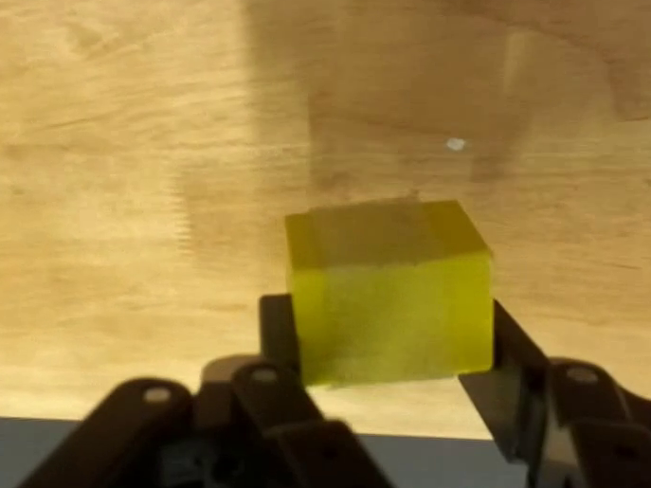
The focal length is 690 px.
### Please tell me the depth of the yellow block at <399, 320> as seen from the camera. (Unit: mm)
144

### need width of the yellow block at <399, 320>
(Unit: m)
0.041

